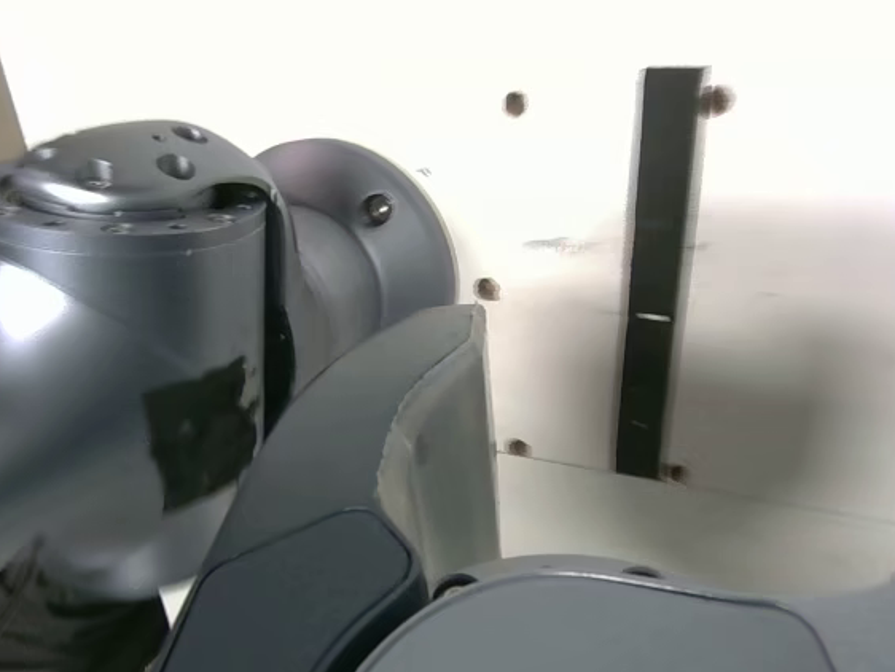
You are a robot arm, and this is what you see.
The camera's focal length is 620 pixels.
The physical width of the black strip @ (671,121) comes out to 1.9 cm.
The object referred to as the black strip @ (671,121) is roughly 14.8 cm long.
